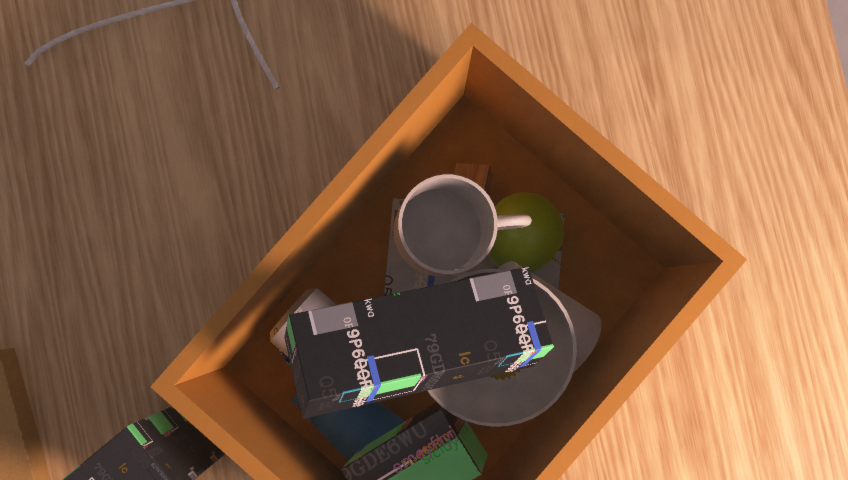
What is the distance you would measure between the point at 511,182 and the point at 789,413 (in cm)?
36.9

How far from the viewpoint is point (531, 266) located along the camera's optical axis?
3.283 feet

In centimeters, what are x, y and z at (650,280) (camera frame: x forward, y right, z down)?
(108.4, 23.2, 4.2)

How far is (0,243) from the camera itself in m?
1.090

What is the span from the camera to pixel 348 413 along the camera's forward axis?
101.5 cm

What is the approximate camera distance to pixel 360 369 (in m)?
0.819

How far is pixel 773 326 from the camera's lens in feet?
3.560

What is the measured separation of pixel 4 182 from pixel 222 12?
28.6 centimetres

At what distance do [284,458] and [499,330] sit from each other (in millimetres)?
235

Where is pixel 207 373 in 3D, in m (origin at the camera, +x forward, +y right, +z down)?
(0.995, -0.204, 0.126)

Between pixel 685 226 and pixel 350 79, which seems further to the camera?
pixel 350 79

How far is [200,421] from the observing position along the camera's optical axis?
86.2 cm

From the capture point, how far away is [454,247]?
1.002m

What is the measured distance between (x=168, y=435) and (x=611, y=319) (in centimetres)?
45.2

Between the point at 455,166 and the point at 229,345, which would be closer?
the point at 229,345

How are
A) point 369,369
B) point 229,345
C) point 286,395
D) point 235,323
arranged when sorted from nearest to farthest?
point 369,369
point 235,323
point 229,345
point 286,395

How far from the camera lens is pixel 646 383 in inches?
42.60
